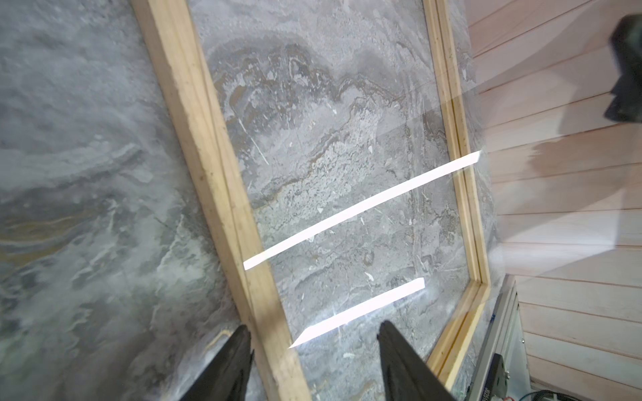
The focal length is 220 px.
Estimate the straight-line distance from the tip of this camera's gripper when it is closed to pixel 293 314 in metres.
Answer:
0.042

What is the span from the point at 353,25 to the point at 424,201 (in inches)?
6.90

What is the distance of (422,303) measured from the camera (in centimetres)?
23.5

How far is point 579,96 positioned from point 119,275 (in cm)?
64.2

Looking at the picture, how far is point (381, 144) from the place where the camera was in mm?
203

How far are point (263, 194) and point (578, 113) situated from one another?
577 millimetres

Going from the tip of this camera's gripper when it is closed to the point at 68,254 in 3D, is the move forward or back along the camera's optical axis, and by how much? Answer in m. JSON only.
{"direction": "back", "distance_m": 0.017}

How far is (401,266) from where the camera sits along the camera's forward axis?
213 mm

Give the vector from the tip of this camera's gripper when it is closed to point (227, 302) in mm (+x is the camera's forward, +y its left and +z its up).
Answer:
(16, 42, 7)

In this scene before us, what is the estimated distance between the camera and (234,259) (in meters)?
0.093

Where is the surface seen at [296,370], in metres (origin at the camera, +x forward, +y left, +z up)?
(0.109, 0.009, -0.074)

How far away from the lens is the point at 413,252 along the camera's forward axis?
0.228 metres

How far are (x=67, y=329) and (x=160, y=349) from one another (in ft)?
0.100

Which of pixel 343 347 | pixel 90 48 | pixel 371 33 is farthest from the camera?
pixel 371 33

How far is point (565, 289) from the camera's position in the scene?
0.478m

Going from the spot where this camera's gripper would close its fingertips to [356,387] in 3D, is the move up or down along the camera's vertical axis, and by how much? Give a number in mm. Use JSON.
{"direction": "down", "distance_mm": 73}

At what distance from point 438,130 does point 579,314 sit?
537mm

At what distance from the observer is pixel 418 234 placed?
0.238 metres

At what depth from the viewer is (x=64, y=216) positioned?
77 mm

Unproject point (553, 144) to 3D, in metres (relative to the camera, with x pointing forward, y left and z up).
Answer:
(0.425, -0.452, 0.110)

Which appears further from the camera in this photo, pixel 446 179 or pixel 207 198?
pixel 446 179

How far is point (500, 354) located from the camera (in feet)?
1.368

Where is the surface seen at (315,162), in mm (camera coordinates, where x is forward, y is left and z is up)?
(151, -1, 28)

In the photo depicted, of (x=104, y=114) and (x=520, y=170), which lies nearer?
(x=104, y=114)

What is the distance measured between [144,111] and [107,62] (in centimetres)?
1.9

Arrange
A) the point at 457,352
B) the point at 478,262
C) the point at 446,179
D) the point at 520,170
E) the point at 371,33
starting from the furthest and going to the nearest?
the point at 520,170 > the point at 478,262 > the point at 446,179 > the point at 457,352 > the point at 371,33

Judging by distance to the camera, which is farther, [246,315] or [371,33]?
[371,33]
